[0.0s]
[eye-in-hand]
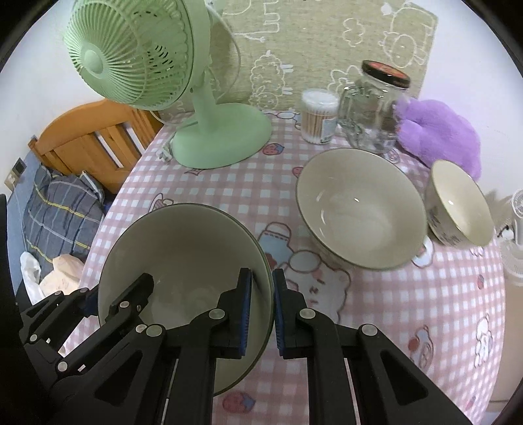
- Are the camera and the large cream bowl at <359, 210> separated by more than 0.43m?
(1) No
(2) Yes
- 1
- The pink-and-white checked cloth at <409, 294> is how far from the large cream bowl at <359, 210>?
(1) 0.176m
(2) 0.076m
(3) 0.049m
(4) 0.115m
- 4
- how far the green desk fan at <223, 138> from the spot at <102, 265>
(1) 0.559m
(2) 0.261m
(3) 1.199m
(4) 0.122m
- 2
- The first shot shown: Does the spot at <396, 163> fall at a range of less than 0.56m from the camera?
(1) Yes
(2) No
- 1
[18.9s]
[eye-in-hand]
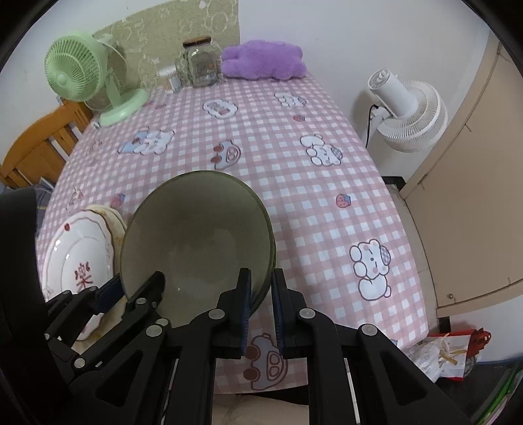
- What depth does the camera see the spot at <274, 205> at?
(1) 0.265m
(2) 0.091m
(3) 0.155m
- 1
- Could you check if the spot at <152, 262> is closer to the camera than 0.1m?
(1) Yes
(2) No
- 2
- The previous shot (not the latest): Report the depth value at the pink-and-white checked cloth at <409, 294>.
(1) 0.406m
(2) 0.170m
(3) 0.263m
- 2
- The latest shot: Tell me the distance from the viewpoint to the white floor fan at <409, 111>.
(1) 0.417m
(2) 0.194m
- 1
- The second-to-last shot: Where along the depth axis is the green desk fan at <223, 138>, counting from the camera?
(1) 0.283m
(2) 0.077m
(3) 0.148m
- 1
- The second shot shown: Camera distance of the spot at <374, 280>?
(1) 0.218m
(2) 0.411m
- 1
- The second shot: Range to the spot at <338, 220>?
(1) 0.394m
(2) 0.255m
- 2
